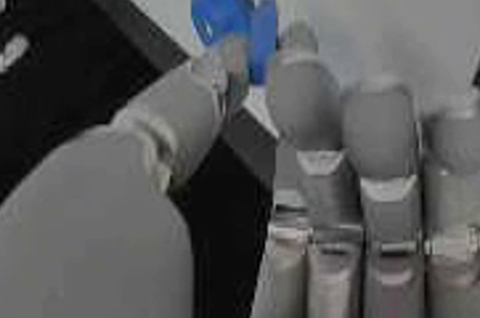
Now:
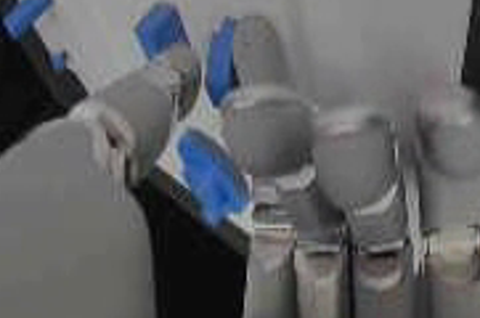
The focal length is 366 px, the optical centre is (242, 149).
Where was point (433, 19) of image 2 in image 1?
out of view
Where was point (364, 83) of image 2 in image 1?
out of view
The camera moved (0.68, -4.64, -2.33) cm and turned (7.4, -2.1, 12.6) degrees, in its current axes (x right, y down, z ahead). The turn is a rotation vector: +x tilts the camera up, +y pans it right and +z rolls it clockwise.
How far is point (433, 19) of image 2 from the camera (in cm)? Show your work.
In image 1: out of view, so can't triangulate
Depth ≈ 9.4 cm
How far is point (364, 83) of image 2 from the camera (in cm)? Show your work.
In image 1: out of view, so can't triangulate
Depth ≈ 12.3 cm
